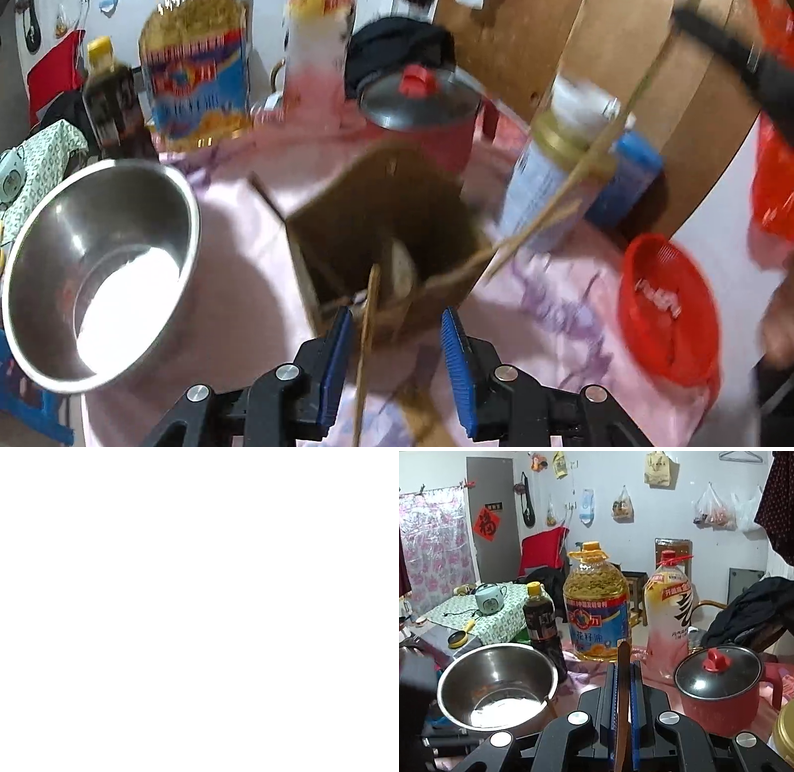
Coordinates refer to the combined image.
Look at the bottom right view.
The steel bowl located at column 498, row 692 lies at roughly 579mm from the camera.
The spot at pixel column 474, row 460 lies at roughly 2247mm from the camera.
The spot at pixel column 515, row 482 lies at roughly 2898mm from the camera.
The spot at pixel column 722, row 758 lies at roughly 58mm from the camera.
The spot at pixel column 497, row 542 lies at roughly 2865mm from the camera.
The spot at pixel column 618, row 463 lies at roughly 2293mm from the camera.
